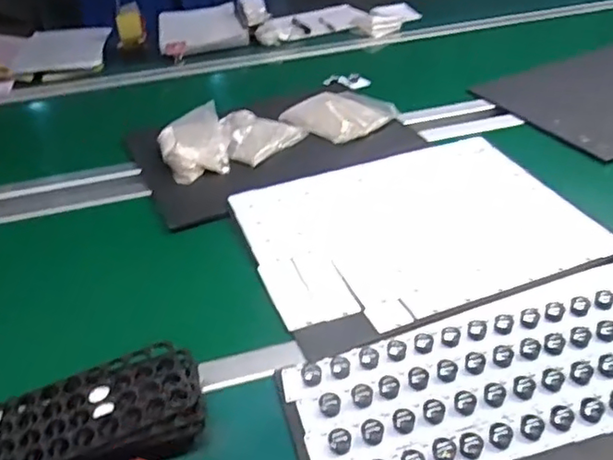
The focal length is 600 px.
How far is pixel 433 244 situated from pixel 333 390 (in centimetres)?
29.7

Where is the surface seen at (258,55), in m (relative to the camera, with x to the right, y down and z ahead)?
(-0.119, -0.436, 1.497)

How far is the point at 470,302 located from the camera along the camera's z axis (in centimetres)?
73.9

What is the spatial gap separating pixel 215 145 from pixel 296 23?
0.766m

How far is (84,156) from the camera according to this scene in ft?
4.587

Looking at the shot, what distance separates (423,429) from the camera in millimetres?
604

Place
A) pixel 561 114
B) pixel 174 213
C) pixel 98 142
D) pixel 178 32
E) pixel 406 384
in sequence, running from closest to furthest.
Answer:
pixel 406 384 < pixel 174 213 < pixel 561 114 < pixel 98 142 < pixel 178 32

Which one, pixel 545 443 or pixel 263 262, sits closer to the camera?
pixel 545 443

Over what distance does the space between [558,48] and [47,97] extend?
4.011ft

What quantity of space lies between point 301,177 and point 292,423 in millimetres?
467

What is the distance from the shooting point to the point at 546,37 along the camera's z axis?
4.749 ft

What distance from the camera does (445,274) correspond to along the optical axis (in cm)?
78.8

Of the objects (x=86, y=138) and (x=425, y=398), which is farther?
(x=86, y=138)

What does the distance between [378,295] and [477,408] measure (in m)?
0.196

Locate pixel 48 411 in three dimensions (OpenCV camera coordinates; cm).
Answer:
(-26.1, 18.3, 60.4)

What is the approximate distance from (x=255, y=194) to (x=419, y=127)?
36.8 centimetres

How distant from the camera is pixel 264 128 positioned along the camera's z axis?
1.108 m

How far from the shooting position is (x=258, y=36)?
153.7 centimetres

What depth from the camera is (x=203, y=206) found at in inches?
37.23

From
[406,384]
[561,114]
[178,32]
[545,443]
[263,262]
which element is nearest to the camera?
[545,443]

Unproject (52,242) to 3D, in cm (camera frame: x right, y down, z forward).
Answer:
(-39.8, 2.0, 93.6)

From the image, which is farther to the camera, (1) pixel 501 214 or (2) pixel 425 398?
(1) pixel 501 214

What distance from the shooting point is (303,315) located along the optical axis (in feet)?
2.451
